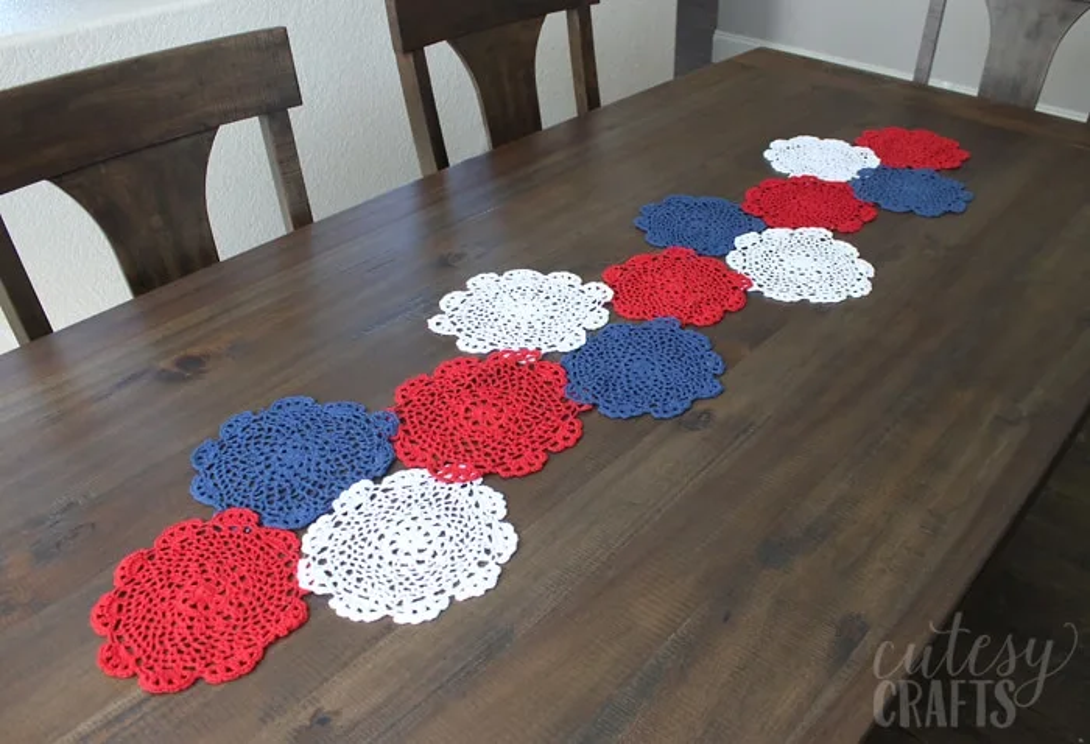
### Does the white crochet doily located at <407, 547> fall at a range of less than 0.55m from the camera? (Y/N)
N

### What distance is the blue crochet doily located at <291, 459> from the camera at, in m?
1.30m

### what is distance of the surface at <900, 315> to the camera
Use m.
1.49m

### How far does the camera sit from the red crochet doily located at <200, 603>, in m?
1.16m

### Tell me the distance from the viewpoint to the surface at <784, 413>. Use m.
1.34m

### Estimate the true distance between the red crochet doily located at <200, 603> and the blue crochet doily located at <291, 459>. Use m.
0.18m

